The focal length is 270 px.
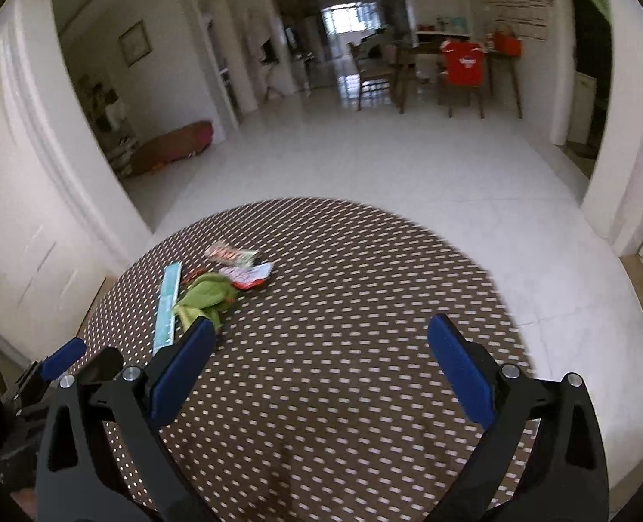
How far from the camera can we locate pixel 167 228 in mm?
1753

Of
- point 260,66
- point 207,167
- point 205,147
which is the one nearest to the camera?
point 207,167

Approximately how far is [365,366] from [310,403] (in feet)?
0.180

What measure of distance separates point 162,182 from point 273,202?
272.3 cm

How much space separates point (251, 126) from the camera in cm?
292.0

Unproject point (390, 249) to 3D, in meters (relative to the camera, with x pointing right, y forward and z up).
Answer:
(0.075, 0.283, 0.012)

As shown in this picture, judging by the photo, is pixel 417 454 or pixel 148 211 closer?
pixel 417 454

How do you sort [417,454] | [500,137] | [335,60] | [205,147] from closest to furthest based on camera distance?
[417,454]
[500,137]
[205,147]
[335,60]

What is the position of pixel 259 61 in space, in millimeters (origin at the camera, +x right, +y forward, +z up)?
(-972, 3177, 3078)

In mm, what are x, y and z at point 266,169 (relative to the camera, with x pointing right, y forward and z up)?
(-444, 2008, 732)

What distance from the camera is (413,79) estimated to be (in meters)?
3.171

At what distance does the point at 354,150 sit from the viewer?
193.4cm

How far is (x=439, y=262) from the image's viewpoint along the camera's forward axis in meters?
0.259

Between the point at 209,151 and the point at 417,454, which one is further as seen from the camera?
the point at 209,151

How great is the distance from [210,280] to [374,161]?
1.722 metres

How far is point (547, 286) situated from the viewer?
0.871m

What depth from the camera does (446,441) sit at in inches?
5.89

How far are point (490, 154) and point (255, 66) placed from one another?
11.954 ft

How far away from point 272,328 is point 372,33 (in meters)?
5.340

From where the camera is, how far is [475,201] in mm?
1311

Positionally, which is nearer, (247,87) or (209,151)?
(209,151)

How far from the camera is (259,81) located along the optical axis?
3.450 meters

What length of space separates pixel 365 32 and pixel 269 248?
520.5 centimetres
